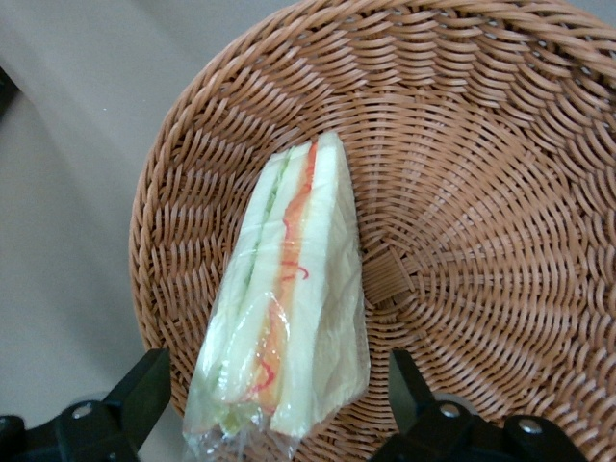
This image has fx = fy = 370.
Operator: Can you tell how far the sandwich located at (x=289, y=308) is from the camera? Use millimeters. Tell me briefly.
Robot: Looks like 147 mm.
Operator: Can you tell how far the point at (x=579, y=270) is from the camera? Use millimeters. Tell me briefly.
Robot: Looks like 199 mm.
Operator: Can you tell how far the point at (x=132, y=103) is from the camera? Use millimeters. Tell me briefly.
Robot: Looks like 266 mm.
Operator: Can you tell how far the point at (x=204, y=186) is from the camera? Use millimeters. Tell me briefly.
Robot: Looks like 232 mm.
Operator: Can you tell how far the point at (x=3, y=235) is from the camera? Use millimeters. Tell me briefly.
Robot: Looks like 319 mm.
